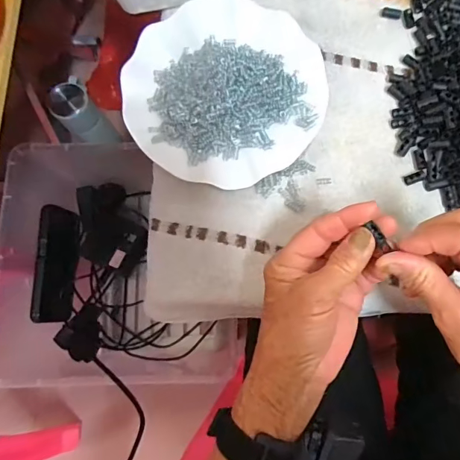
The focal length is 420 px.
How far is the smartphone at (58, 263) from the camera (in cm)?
60.1
